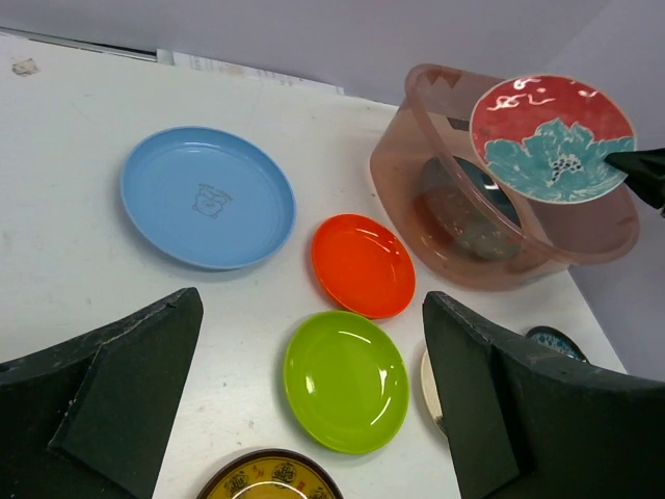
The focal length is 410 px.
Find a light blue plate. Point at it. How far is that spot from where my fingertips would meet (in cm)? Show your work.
Where the fingertips would meet: at (309, 299), depth ≈ 14.9 cm
Light blue plate: at (204, 194), depth ≈ 48.6 cm
Ahead = object depth - fingertip depth = 48.6 - 14.9 = 33.7 cm
Right of the fingertips ≈ -13.8 cm
Down from the fingertips ≈ -8.6 cm
Straight-line distance = √(ahead² + right² + down²) = √(33.7² + (-13.8)² + (-8.6)²) = 37.4 cm
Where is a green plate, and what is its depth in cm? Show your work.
Position in the image: (345, 373)
Edge pixels: (313, 317), (378, 447)
Span in pixels = √((378 - 313)² + (447 - 317)²) = 145 px
Physical span ≈ 14.8 cm
Depth = focal length · physical span / span in pixels = 410 · 14.8 / 145 = 41.8 cm
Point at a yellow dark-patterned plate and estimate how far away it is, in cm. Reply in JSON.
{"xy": [271, 473], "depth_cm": 36.7}
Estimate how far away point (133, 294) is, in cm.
39.7
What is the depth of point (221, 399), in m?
0.38
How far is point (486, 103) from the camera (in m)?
0.56
